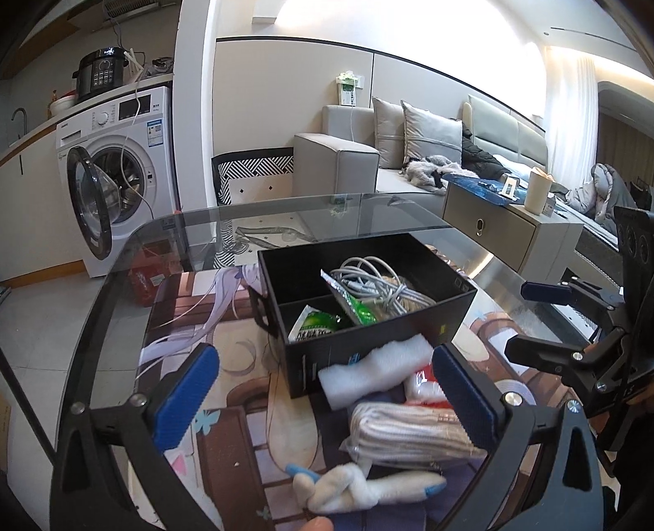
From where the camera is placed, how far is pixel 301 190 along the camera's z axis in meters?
1.446

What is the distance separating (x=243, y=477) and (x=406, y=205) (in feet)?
2.126

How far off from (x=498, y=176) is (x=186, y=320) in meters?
1.818

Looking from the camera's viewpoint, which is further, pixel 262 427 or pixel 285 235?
pixel 285 235

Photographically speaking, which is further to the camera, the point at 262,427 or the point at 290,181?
the point at 290,181

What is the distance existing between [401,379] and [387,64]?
6.397 feet

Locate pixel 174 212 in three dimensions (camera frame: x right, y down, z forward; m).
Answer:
(-0.609, -0.216, 0.877)

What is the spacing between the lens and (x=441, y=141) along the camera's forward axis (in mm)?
1283

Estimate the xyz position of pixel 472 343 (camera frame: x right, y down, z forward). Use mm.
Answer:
(164, 87, 243)

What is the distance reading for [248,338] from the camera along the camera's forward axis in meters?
0.240

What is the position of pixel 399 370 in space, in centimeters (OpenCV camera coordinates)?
(5.4, 7.9, 17.5)

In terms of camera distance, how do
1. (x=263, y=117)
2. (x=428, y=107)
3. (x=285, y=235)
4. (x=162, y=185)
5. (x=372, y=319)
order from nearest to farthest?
(x=372, y=319), (x=285, y=235), (x=162, y=185), (x=263, y=117), (x=428, y=107)

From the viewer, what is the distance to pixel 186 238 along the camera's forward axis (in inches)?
16.41

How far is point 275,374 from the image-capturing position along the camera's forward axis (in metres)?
0.208

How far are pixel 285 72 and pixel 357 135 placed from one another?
62.5 cm

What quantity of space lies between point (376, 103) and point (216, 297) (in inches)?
59.80

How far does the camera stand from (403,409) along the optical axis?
155 millimetres

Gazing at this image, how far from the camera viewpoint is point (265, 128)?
1.400 metres

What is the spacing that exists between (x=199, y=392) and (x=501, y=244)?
892mm

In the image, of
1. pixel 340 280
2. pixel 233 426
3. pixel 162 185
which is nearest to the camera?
pixel 233 426

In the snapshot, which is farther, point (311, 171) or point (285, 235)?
point (311, 171)

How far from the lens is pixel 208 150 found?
3.683 feet

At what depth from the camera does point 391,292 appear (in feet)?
0.793
